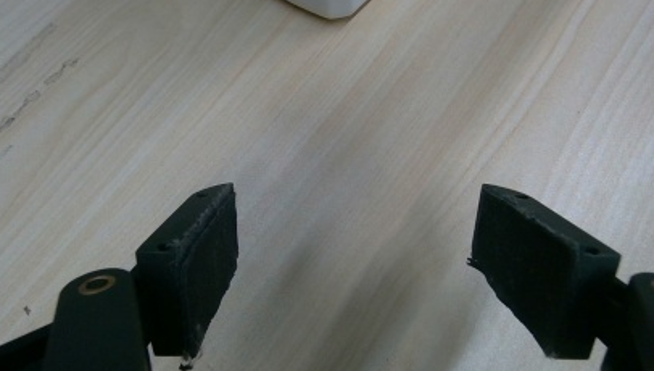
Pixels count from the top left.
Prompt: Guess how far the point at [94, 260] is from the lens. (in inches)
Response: 5.4 in, roughly.

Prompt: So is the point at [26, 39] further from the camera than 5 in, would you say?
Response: Yes

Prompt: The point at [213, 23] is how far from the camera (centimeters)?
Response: Around 16.5 cm.

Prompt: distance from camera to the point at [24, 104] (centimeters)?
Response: Around 16.0 cm.

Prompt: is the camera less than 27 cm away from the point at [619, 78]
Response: Yes

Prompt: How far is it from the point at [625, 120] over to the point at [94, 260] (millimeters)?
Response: 218 mm or so.

